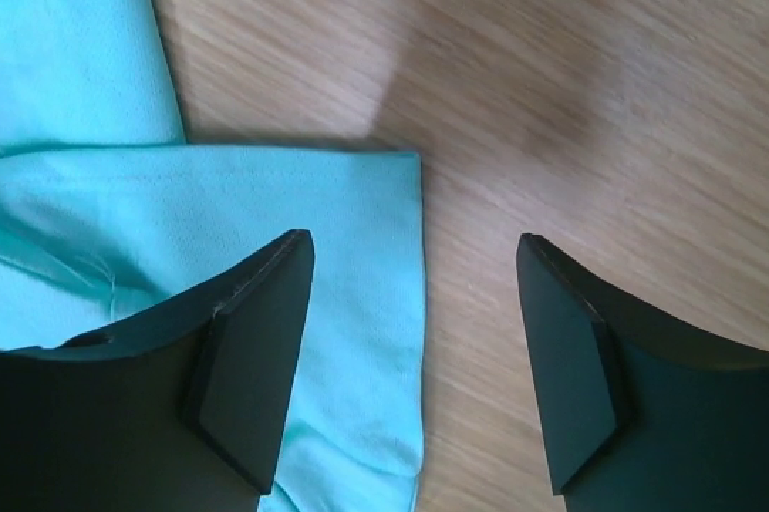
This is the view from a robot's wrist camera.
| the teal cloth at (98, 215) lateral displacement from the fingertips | 4.3 inches left |
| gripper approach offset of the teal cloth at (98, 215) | 1.2 inches |
